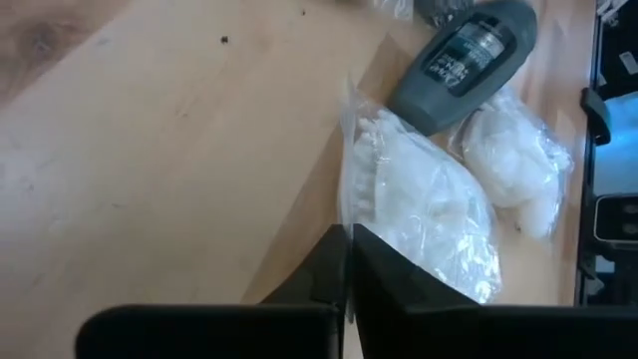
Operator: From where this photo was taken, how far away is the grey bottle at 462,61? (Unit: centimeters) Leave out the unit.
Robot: 15.6
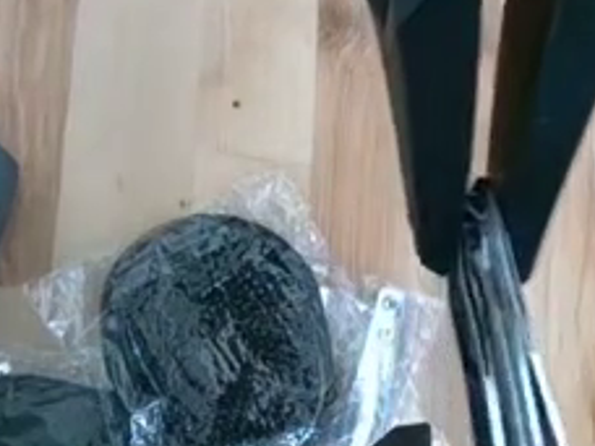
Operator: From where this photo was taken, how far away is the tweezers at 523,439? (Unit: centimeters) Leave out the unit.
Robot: 10.3
